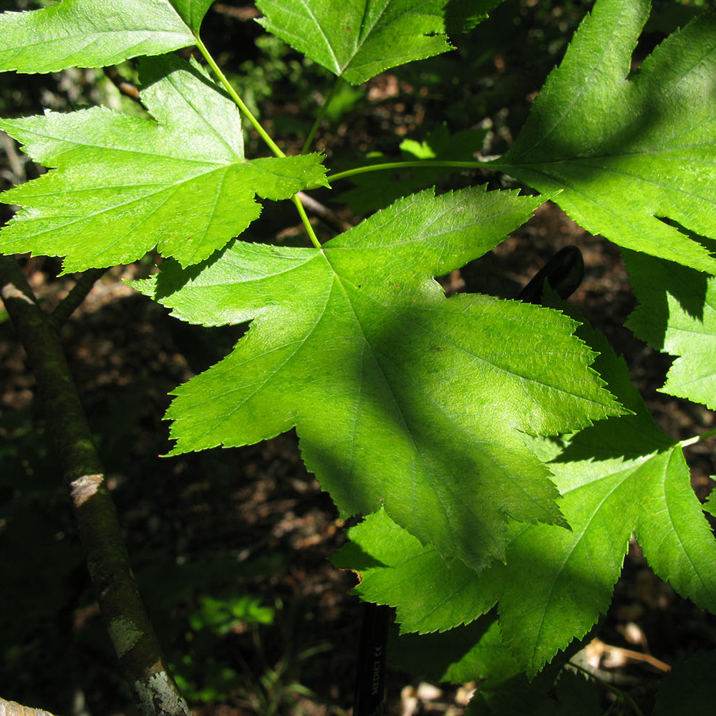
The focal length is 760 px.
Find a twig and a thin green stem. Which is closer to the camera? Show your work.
Twig: at (76, 295), depth ≈ 19.4 cm
Thin green stem: at (413, 165), depth ≈ 16.0 cm
Comparison: 16.0 < 19.4
Closer to the camera: thin green stem
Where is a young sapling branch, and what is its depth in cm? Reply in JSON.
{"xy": [238, 99], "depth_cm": 15.2}
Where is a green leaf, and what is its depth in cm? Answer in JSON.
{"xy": [392, 369], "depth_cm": 13.4}
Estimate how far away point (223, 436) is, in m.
0.12
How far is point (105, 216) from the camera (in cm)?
13.0
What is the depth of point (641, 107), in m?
0.15
